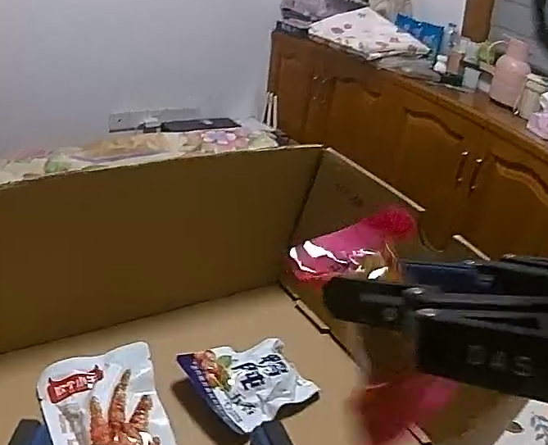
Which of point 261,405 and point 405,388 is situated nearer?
point 405,388

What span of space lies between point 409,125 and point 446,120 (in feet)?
0.543

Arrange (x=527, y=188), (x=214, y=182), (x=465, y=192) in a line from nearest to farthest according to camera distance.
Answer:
(x=214, y=182)
(x=527, y=188)
(x=465, y=192)

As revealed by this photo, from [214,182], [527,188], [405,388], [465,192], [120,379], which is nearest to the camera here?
[405,388]

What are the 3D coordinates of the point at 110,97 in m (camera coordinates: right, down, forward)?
(-0.652, -0.535, 1.985)

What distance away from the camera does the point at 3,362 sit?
0.296 meters

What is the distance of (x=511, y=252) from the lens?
141.4 cm

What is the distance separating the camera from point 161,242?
1.131 feet

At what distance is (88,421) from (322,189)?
241 mm

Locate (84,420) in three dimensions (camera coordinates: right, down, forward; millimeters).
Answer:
(-106, 113, 257)

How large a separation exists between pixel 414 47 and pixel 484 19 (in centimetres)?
35.0

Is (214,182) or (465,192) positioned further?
(465,192)

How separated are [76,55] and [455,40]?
1.485 m

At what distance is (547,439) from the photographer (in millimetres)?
333

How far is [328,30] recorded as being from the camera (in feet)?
6.194

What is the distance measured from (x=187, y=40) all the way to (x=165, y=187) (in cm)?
190.0

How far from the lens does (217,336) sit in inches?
14.29

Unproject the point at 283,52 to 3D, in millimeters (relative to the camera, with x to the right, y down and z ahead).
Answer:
(69, -765, 2200)

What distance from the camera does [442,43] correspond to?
6.057 ft

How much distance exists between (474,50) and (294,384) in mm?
1805

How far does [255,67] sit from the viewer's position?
7.536ft

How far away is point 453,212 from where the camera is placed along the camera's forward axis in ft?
5.224
